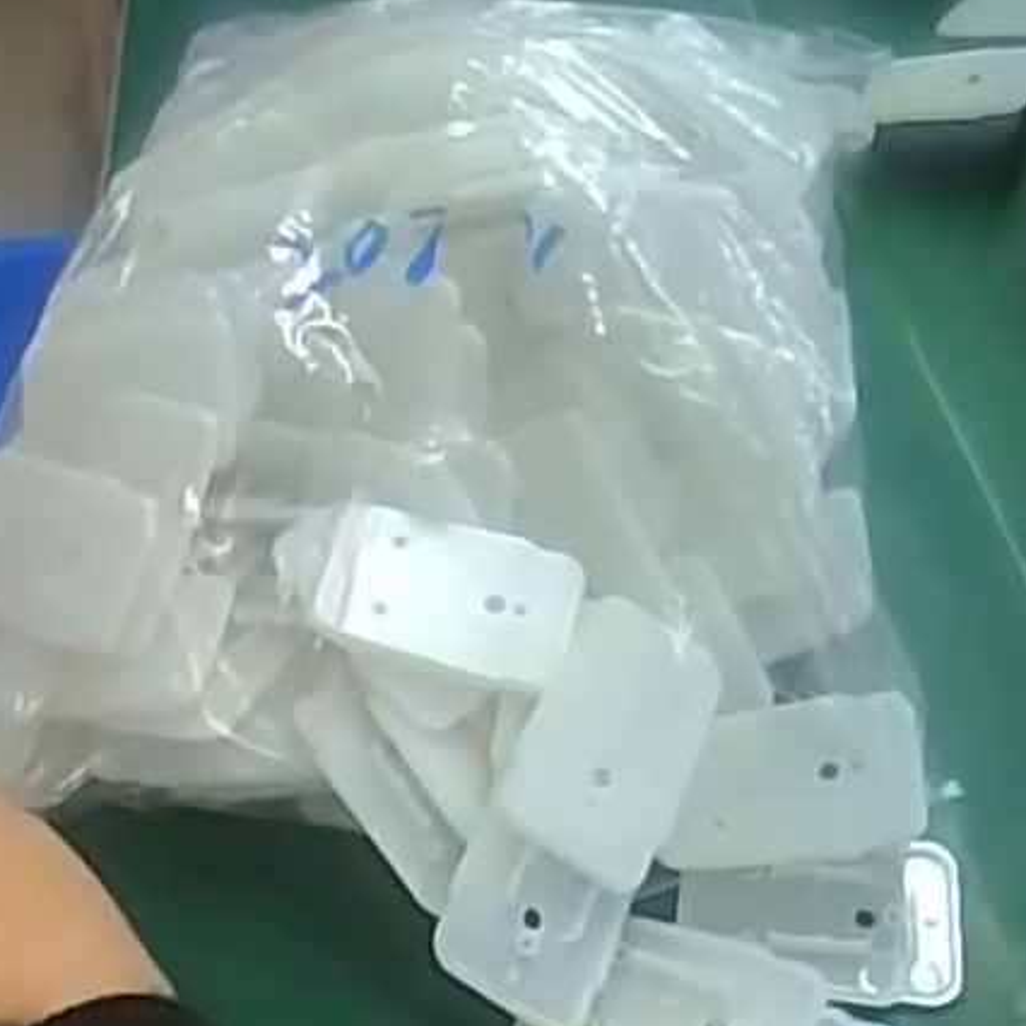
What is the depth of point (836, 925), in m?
0.370
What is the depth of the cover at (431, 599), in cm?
39.4
